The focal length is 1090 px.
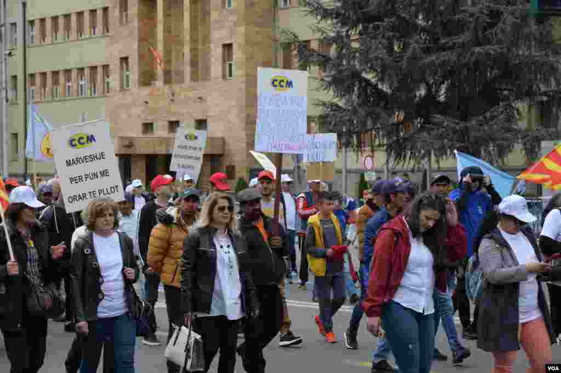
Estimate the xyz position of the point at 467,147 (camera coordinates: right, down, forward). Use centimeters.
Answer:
(550, -115, 3222)

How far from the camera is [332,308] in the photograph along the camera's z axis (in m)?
12.1

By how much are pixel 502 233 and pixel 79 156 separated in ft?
15.7

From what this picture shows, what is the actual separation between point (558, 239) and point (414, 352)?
134 inches

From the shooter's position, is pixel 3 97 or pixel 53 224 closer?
pixel 53 224

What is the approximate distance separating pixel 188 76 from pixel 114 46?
260 inches

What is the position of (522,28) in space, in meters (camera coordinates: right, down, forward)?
(7.18, -4.70, 32.41)

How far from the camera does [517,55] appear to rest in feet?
109

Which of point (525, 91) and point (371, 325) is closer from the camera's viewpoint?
point (371, 325)

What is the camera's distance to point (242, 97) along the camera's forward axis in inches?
2144

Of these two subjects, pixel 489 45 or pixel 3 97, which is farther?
pixel 3 97

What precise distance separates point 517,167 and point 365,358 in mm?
34719

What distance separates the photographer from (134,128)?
201ft

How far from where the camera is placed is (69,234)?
1255 centimetres

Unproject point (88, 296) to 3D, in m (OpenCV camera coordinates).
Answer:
(-1.37, 0.79, 7.80)

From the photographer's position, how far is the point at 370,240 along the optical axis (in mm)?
9977

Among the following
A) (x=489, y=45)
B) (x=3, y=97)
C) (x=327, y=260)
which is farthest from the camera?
(x=3, y=97)

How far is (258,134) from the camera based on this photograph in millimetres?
13125

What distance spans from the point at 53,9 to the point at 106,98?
27.2ft

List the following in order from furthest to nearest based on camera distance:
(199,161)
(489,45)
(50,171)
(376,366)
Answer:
(50,171)
(489,45)
(199,161)
(376,366)

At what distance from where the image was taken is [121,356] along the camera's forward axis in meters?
7.87

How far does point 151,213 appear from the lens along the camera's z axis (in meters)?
11.7

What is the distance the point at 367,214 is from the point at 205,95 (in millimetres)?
44218
